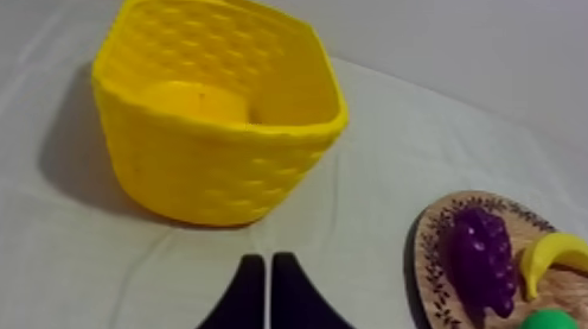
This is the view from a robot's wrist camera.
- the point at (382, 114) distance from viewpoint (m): 0.636
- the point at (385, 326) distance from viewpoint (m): 0.340
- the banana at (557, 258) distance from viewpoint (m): 0.474
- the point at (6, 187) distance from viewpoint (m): 0.320
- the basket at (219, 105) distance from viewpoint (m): 0.498
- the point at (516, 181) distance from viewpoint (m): 0.620
